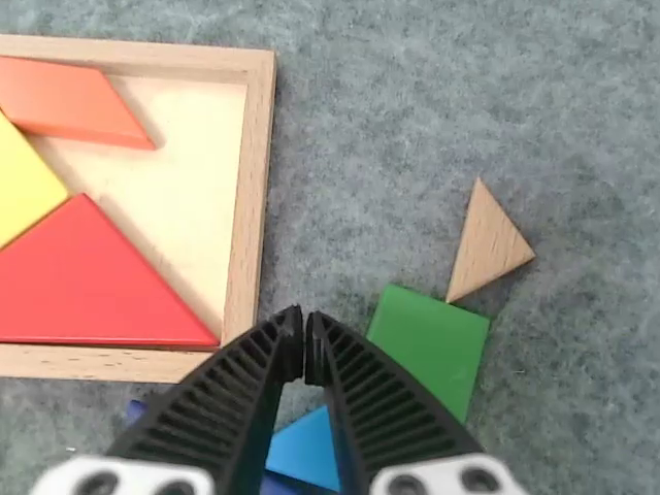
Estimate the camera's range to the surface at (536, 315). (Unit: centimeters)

15.8 cm

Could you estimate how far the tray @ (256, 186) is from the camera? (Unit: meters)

0.162 m

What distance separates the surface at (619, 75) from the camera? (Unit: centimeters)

18.6 cm

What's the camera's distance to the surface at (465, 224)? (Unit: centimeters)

16.3 cm

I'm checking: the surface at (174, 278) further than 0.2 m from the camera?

no

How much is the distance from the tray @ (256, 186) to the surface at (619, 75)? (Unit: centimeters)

15.0 cm

